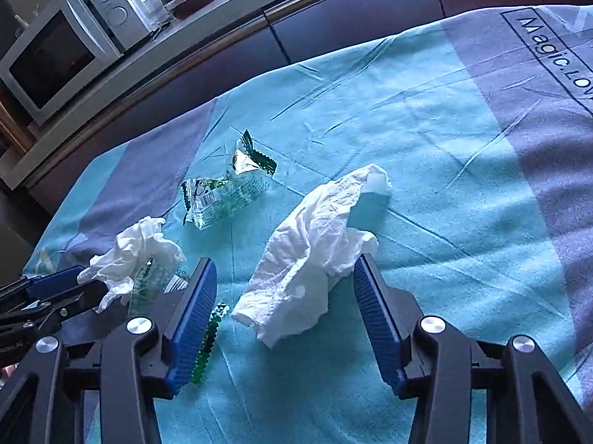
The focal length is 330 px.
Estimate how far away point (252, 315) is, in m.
0.122
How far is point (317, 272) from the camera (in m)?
0.124
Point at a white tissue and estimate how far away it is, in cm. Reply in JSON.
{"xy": [313, 248], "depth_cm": 12.4}
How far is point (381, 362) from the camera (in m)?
0.079
